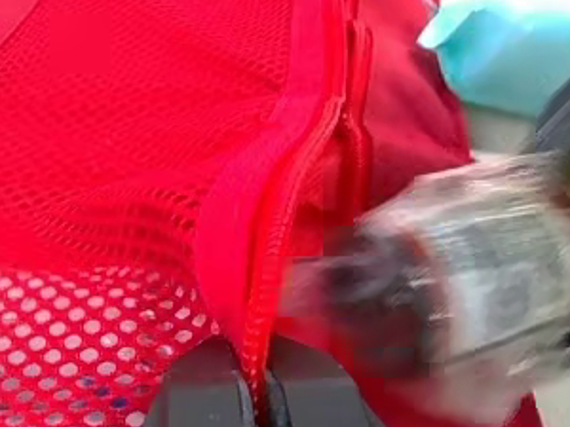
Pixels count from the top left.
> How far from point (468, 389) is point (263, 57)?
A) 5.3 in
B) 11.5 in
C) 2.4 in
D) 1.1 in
A) 5.3 in
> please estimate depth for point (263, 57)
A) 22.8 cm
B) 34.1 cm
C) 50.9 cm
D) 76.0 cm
A) 22.8 cm
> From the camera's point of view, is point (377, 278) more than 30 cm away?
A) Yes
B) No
B) No
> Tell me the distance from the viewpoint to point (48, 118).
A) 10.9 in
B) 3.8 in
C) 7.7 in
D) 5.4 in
C) 7.7 in
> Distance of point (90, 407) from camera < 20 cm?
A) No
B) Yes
B) Yes
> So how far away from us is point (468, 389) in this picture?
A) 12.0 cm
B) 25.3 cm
A) 12.0 cm
